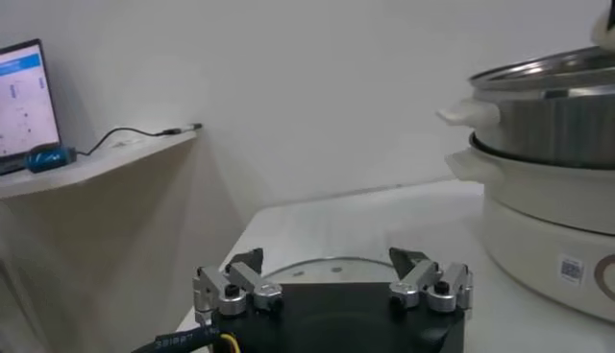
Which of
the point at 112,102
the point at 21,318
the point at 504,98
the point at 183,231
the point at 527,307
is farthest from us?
the point at 21,318

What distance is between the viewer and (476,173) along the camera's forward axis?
1.070 ft

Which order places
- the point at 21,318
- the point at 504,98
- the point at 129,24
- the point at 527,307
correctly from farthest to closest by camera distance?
the point at 21,318, the point at 129,24, the point at 527,307, the point at 504,98

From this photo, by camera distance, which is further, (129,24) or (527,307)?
(129,24)

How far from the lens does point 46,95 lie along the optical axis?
716 mm

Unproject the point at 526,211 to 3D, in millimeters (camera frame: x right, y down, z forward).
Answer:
(207, 32, 299)

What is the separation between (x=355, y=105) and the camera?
672 mm

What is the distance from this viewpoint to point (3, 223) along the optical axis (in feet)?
3.13

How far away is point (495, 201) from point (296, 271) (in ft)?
0.90

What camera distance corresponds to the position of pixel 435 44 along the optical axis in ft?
1.98

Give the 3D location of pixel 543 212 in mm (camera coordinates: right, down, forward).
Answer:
(211, 31, 282)

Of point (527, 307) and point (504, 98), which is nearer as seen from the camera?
point (504, 98)

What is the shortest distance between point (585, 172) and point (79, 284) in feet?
4.12

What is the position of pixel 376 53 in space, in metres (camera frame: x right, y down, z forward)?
(0.133, -0.248, 0.628)

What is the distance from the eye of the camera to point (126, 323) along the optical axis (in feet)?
3.36

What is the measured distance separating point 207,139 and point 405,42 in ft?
1.59

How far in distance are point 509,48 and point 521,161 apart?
1.392 feet

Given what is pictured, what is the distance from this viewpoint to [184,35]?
0.68 meters

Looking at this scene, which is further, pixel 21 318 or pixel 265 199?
pixel 21 318

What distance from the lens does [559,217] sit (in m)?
0.27

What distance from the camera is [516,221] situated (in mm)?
312

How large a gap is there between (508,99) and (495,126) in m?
0.03

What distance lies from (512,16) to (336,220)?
1.612 feet
